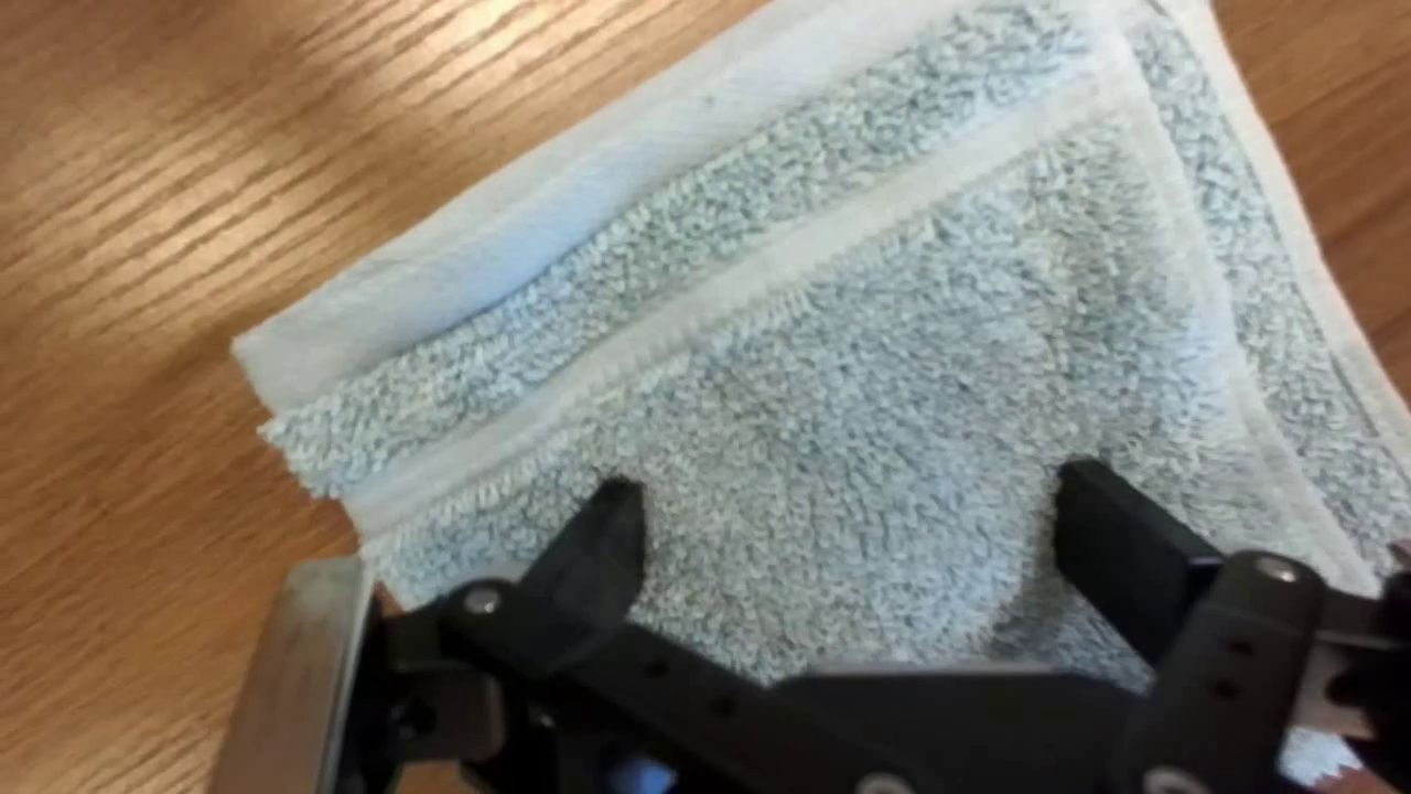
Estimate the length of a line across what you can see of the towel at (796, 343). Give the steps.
True span ≈ 21.2 cm
Edges: (236, 343), (1366, 343)
Span in the image = 1366 - 236 = 1130 px
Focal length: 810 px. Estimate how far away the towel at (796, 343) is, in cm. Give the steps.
Distance from the camera = focal length × true span / span in the image = 810 × 21.2 / 1130 = 15.2 cm
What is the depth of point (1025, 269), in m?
0.15
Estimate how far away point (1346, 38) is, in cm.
15.8
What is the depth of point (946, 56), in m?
0.14
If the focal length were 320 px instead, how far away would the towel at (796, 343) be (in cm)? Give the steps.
Distance from the camera = focal length × true span / span in the image = 320 × 21.2 / 1130 = 6.0 cm
